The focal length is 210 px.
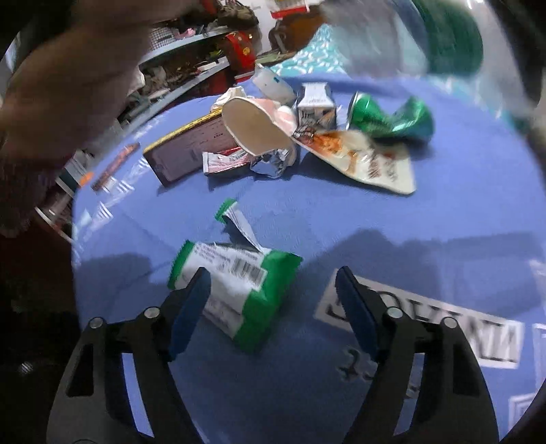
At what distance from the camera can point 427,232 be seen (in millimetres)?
130

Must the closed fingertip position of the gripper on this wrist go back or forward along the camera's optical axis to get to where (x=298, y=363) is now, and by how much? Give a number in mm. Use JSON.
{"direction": "back", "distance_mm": 28}

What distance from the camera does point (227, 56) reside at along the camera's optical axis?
5.067 feet

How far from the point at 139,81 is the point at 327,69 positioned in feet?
3.273

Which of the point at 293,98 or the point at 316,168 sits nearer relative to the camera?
the point at 316,168

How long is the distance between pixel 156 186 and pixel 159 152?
0.201 ft

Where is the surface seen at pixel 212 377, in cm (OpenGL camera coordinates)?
(-3.9, -10.3, -10.5)

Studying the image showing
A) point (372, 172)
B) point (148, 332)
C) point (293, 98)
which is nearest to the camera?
point (148, 332)

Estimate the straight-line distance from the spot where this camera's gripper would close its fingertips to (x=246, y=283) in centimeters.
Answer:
1.8

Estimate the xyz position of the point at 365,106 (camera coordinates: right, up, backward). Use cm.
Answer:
(10.0, 12.2, -18.8)

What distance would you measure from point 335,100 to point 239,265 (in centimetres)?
36.0

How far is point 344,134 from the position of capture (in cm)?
20.6

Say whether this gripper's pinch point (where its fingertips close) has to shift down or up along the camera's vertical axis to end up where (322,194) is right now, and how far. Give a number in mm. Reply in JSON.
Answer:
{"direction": "up", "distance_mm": 59}

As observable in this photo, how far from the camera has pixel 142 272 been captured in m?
0.178

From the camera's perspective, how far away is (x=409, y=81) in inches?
11.58

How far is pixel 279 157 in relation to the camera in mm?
199

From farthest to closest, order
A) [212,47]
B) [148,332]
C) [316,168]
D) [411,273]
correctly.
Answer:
[212,47]
[316,168]
[411,273]
[148,332]

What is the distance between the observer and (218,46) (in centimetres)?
148.2

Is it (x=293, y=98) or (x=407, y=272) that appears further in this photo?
(x=293, y=98)

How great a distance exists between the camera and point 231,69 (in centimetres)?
167.5

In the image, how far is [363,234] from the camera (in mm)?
146

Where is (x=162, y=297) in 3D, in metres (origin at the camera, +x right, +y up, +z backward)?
(-0.094, -0.066, -0.154)

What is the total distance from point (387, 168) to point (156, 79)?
1658 mm

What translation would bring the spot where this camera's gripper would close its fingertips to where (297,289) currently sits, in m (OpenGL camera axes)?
(0.015, -0.009, -0.004)

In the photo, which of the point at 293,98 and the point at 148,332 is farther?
the point at 293,98

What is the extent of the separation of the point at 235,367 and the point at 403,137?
0.286 m

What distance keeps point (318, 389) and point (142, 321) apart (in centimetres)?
9.7
